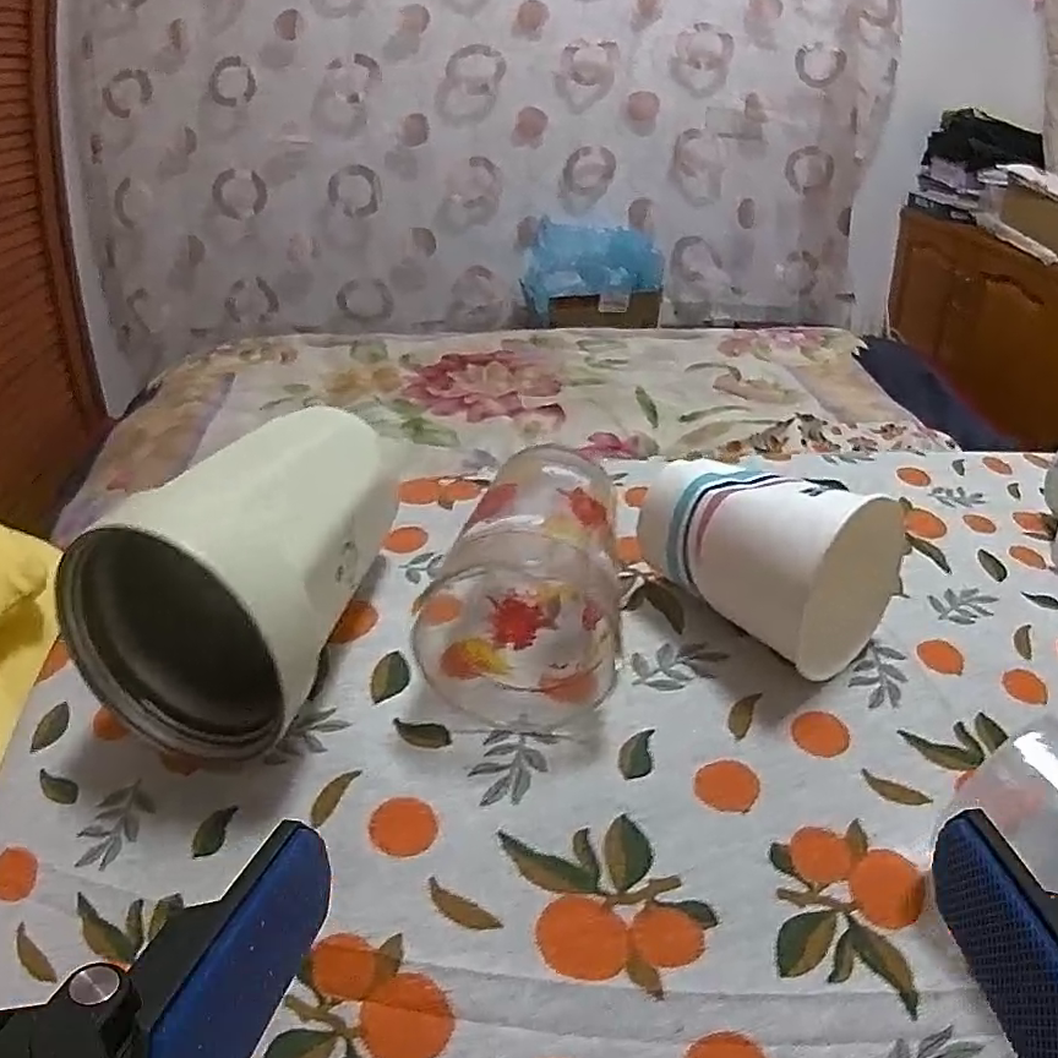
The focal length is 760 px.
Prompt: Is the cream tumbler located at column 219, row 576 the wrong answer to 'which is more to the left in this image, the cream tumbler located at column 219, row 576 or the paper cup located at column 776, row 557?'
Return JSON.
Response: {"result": "no"}

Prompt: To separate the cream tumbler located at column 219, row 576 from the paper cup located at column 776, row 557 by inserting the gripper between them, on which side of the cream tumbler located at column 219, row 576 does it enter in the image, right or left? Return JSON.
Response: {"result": "right"}

